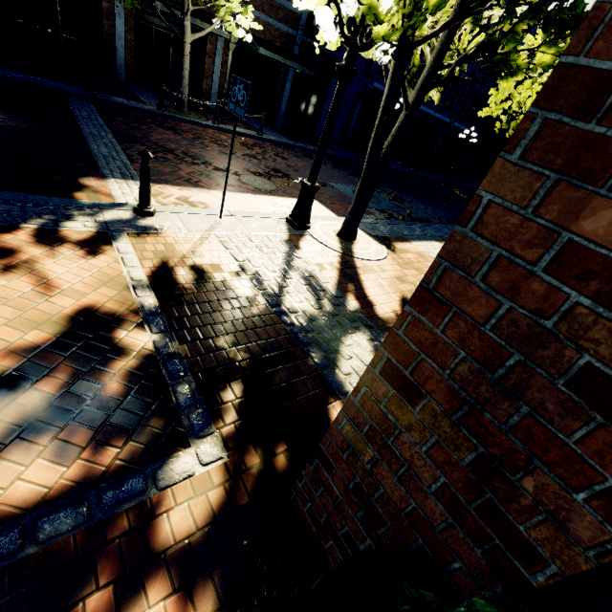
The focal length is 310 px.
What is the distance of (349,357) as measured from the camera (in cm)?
340

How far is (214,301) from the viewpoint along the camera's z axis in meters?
3.46

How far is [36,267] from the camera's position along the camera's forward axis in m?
3.04

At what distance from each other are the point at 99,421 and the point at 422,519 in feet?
6.76

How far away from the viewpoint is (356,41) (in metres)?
4.42

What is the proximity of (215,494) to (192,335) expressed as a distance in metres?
1.47

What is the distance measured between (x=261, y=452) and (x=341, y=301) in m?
2.48

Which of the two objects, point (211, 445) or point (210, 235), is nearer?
point (211, 445)

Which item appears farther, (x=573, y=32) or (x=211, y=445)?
(x=573, y=32)

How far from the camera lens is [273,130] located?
15781 mm

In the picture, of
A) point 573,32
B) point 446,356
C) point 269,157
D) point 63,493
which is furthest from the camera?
point 269,157

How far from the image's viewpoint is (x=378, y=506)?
1.39 m

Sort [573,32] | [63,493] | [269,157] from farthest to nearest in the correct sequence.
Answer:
[269,157], [573,32], [63,493]

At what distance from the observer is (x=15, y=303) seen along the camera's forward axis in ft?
8.59

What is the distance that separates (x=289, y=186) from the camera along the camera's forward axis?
342 inches

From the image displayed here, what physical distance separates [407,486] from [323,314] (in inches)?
108

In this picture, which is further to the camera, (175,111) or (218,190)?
(175,111)

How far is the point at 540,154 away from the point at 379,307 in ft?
12.5

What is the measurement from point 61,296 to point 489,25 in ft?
19.1

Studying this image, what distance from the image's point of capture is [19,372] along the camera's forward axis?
2.18 m

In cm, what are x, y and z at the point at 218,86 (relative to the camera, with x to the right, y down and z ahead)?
(-432, -1083, 1509)

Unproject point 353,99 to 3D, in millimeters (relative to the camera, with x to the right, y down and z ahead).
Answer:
(2925, -12732, 18906)

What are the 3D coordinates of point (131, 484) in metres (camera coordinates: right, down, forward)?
(-1.05, 1.07, 1.84)
